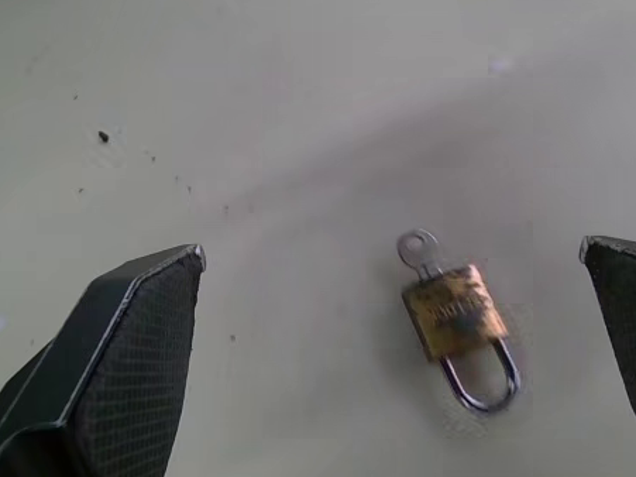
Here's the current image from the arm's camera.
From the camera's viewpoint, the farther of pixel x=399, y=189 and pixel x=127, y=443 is pixel x=399, y=189.
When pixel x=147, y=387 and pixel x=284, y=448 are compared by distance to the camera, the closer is pixel x=147, y=387.
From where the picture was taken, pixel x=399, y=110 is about 0.188 m away.
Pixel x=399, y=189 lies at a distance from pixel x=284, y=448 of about 0.084 m.
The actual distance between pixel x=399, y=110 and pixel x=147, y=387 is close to 0.139 m.
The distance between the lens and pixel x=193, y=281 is 0.098 m.
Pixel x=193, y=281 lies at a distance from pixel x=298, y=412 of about 0.056 m.
